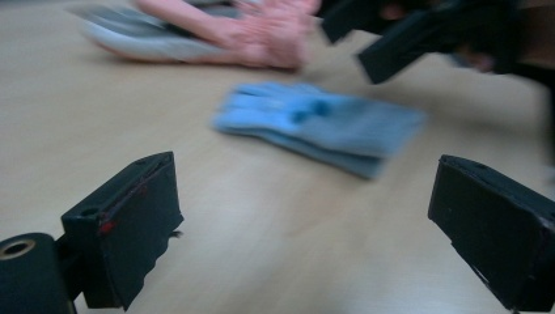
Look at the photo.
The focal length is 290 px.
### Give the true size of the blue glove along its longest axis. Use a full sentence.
In the real world, the longest dimension of the blue glove is about 13.2 centimetres.

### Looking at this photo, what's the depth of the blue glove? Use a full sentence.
The picture puts the blue glove at a depth of 19.2 centimetres.

